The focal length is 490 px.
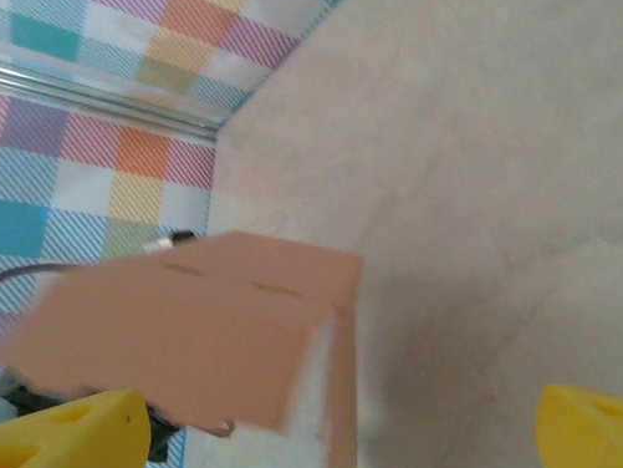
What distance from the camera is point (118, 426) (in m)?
0.09

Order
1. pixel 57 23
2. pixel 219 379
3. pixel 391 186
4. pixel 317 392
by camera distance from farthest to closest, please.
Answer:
1. pixel 57 23
2. pixel 317 392
3. pixel 391 186
4. pixel 219 379

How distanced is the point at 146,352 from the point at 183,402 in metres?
0.02

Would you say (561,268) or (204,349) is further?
(561,268)

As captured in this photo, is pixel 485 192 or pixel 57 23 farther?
pixel 57 23

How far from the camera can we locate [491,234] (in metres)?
0.32

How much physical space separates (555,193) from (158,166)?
784mm

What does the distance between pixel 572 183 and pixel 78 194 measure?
2.608 ft

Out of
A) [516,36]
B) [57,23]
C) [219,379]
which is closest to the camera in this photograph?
[219,379]

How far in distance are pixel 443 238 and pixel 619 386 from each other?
153 millimetres

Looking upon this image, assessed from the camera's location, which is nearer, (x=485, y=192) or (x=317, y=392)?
(x=485, y=192)

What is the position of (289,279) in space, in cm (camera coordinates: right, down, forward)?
(-1.0, 2.2, 23.5)

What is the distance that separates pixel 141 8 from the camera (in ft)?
2.14

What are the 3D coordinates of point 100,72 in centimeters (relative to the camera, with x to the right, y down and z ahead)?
(-35.0, -26.7, 81.7)

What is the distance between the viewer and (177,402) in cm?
14.1

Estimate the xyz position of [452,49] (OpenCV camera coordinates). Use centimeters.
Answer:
(11.1, -14.6, 37.9)

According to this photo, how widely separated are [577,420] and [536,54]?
291mm

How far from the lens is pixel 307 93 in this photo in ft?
1.98

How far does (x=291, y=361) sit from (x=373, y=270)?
0.924 ft

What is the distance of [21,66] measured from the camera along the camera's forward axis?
80.9cm

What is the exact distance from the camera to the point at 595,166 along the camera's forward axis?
0.852ft

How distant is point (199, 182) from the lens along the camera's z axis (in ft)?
3.15

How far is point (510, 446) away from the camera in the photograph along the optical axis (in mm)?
278
